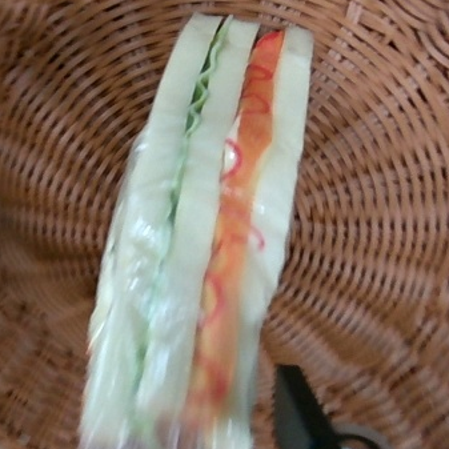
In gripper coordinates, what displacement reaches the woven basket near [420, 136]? 0.114 m right; 0.073 m up; 0.057 m forward
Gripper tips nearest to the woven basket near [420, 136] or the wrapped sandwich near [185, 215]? The wrapped sandwich
